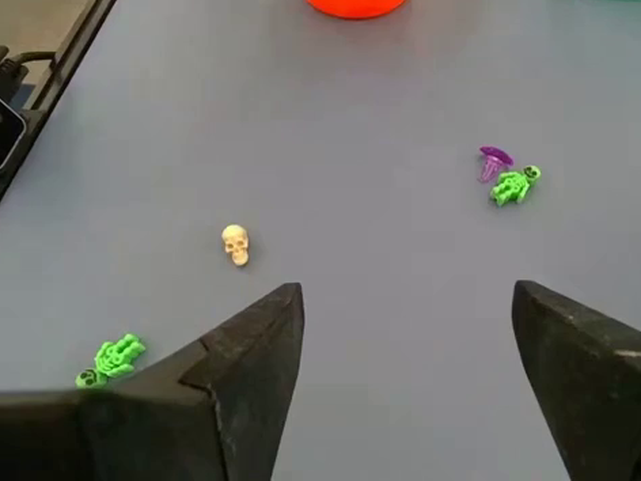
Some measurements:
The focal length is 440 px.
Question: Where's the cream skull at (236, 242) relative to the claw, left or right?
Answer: Easy: left.

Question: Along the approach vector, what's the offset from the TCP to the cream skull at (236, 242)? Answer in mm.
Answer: Approximately 144 mm.

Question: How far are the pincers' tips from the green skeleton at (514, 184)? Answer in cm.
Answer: I estimate 19.1 cm.

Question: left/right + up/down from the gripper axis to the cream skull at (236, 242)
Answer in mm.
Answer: It's 87 mm to the left and 39 mm down.

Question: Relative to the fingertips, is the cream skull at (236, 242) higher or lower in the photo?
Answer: In the photo, the cream skull at (236, 242) appears higher than the fingertips.

